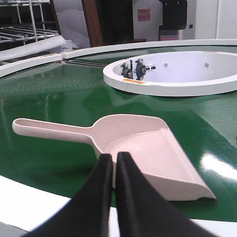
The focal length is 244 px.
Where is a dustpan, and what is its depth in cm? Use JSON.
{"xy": [135, 148], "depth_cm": 45.3}
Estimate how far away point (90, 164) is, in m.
0.43
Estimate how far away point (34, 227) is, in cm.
26.0
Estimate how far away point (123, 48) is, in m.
1.73
